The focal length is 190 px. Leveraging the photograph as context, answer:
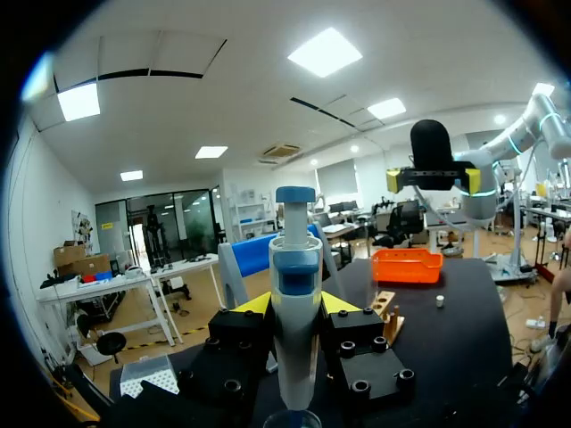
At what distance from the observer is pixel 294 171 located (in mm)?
6242

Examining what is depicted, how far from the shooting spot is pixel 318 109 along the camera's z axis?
8.491ft

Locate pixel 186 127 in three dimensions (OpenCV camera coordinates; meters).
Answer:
(-1.654, -1.476, 2.279)

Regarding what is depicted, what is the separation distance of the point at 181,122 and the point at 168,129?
0.281 m

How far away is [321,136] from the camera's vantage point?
3.834 metres

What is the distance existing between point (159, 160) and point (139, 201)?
2.204 m

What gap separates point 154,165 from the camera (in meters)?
3.223

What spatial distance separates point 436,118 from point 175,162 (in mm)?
5606

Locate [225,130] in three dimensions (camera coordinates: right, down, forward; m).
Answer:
(-1.188, -1.581, 2.794)

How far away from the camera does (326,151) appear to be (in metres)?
4.575

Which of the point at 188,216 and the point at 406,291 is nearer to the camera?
the point at 406,291

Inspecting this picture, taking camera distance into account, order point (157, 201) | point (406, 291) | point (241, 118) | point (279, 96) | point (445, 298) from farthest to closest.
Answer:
point (157, 201) → point (241, 118) → point (279, 96) → point (406, 291) → point (445, 298)

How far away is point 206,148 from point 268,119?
1.424 metres

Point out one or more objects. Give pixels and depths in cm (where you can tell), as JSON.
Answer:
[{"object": "wooden rack", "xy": [384, 314]}, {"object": "pipette", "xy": [296, 312], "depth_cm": 10.6}, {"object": "orange bin", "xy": [407, 265], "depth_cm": 56.7}]

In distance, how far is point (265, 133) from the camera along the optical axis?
3.241 meters

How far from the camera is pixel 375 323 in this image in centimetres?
8.5

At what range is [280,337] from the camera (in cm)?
10.9
